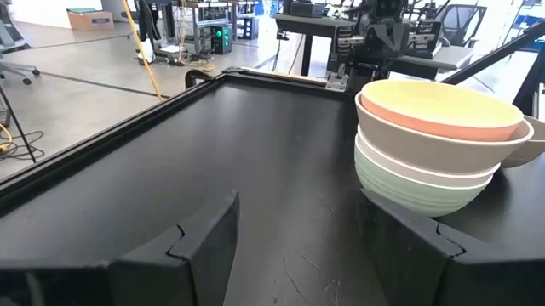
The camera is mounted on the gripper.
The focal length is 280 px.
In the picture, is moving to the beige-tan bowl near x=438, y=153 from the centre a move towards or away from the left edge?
Away from.
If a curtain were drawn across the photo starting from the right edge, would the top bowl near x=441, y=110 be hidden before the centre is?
Yes.
